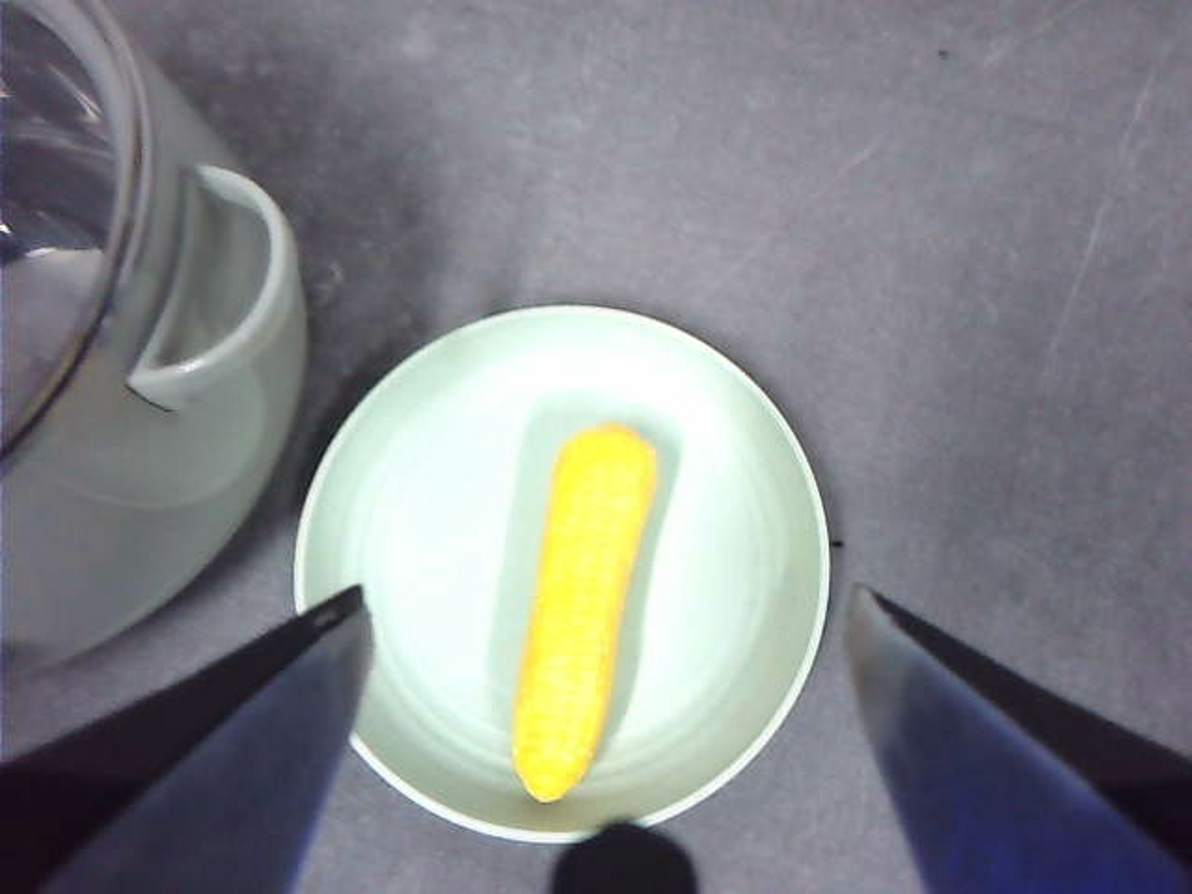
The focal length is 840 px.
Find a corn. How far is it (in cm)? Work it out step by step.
Pixel: (606, 474)
Endpoints: (550, 799), (613, 422)
Apparent span = √((613 - 550)² + (799 - 422)²) = 382 px
Physical span ≈ 13.6 cm
Distance = focal length · physical span / apparent span = 840 · 13.6 / 382 = 29.9 cm
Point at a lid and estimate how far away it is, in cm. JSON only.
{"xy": [67, 121], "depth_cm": 33.5}
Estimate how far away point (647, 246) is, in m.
0.386
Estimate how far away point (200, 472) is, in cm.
28.6
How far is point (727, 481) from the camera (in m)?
0.345
